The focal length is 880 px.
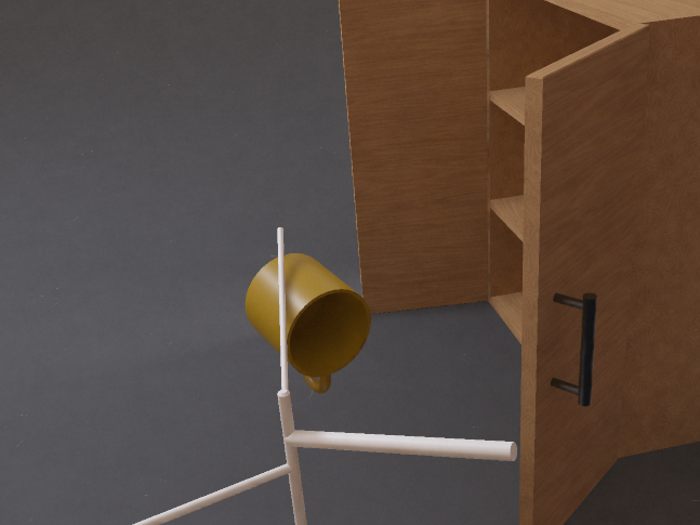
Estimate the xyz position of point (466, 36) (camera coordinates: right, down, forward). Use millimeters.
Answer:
(145, -281, 1106)

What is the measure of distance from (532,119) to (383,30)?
1.627 ft

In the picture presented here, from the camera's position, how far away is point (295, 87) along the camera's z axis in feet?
7.929

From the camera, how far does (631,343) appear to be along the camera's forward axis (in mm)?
889

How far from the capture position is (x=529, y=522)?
31.74 inches

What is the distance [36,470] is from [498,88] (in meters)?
0.728

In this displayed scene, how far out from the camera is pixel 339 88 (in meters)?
2.372

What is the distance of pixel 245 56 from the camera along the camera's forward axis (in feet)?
9.151

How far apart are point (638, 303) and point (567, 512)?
21.7 centimetres

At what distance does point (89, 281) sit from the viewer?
1.436 metres

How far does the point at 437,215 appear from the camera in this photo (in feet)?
3.966

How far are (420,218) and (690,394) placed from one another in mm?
429

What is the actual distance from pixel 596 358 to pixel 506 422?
221mm

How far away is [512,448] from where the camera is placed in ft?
1.853

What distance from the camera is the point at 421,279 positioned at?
1.250m

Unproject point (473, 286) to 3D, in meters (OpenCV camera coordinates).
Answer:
(0.176, 0.034, 1.262)

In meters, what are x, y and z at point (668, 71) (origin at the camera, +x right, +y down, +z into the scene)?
(0.275, -0.165, 0.770)

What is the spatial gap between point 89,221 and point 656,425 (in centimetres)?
112.3
